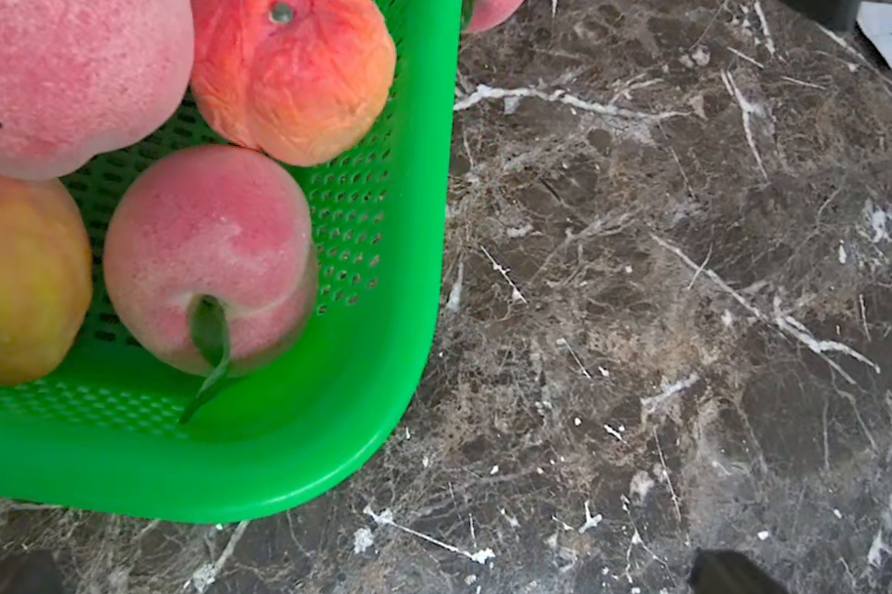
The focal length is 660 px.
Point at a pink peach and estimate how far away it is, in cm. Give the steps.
Position in the image: (207, 231)
Edges: (105, 279), (312, 243)
Span in the image = √((312 − 105)² + (279 − 243)²) = 210 px
True span ≈ 6.8 cm
Distance from the camera = focal length × true span ÷ span in the image = 660 × 6.8 ÷ 210 = 21.4 cm
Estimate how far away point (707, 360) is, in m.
0.36
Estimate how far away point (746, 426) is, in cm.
35.6
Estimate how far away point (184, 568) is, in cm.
24.9
